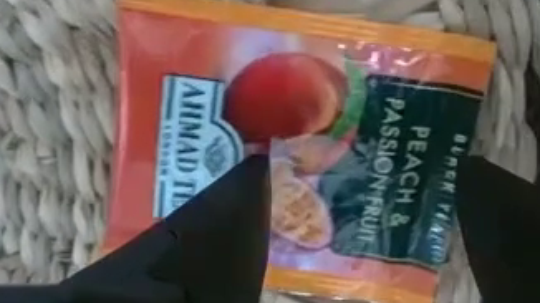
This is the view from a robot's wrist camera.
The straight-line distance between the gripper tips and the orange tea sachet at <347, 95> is 16 mm.
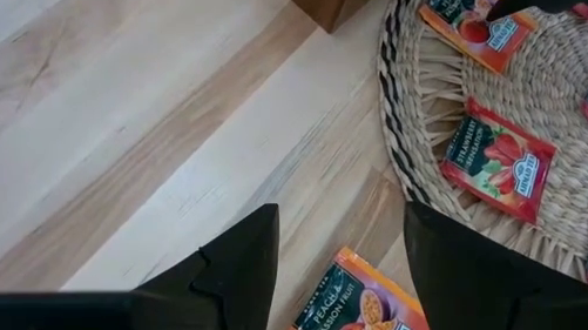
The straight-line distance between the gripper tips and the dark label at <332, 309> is 131 mm.
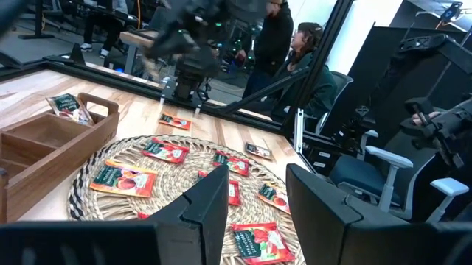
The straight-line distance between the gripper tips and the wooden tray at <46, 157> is 279 mm.
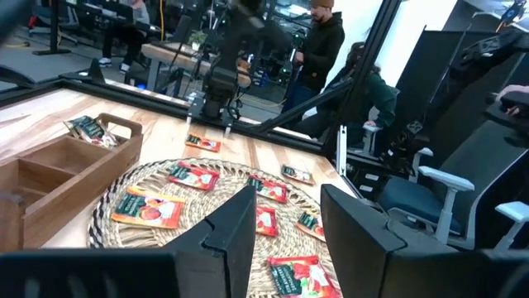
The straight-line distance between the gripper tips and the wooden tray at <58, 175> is 311 mm.
